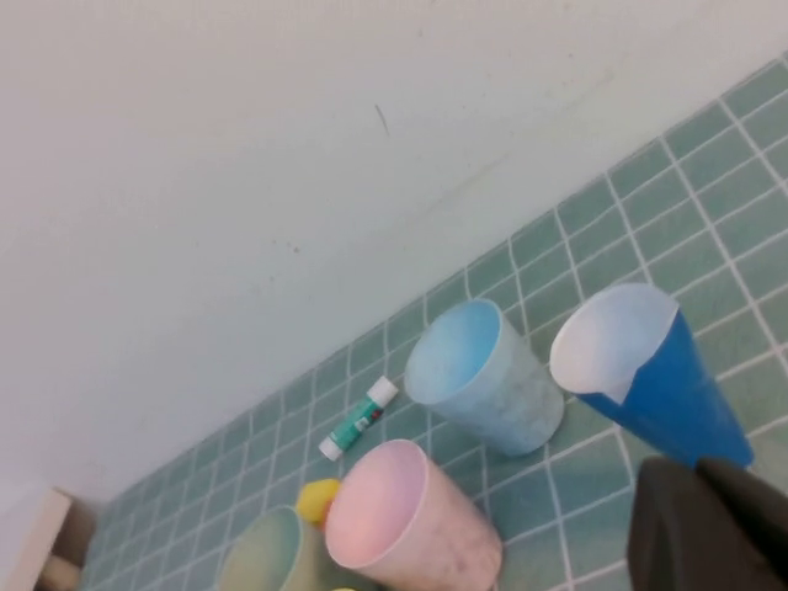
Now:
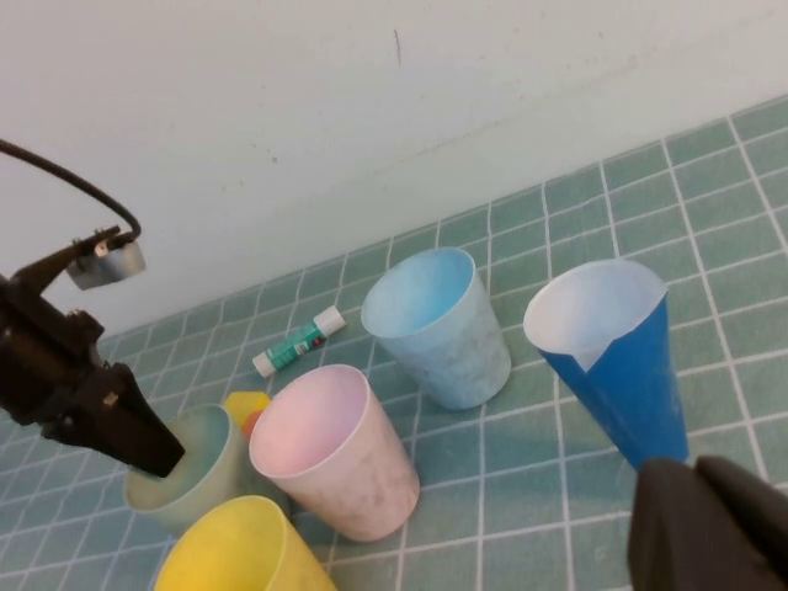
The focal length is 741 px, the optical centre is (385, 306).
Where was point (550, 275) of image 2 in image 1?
[582, 298]
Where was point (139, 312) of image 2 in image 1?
[207, 421]
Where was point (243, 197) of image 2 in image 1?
[274, 292]
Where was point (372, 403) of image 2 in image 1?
[432, 472]
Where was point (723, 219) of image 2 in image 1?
[738, 203]
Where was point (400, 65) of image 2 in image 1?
[387, 136]
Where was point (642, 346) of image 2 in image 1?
[666, 368]
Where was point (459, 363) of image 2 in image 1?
[509, 411]
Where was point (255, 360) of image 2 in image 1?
[321, 446]
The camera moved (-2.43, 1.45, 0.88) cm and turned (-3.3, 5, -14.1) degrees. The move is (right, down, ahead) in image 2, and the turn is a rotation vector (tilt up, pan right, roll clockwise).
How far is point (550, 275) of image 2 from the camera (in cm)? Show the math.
In image 1: (582, 298)
Lens distortion: small
Without the rotation = (582, 298) rotated by (3.3, -5, 14.1) degrees = (516, 296)
Disparity in x = 516 - 550 = -34 px
Pixels from centre = 516 - 385 = 131 px
Depth = (focal length * move right - pixels from centre * move ahead) / disparity = (741 * (-2.43) - 131 * 0.88) / (-34) = (-1800.63 - 115.28) / (-34) = -1915.91 / (-34) = 56.4 cm
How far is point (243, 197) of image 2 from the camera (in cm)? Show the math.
In image 1: (274, 292)
Lens distortion: small
Without the rotation = (274, 292) rotated by (3.3, -5, 14.1) degrees = (219, 214)
Disparity in x = 219 - 243 = -24 px
Pixels from centre = 219 - 385 = -166 px
Depth = (focal length * move right - pixels from centre * move ahead) / disparity = (741 * (-2.43) - (-166) * 0.88) / (-24) = (-1800.63 - (-146.08)) / (-24) = -1654.55 / (-24) = 68.9 cm
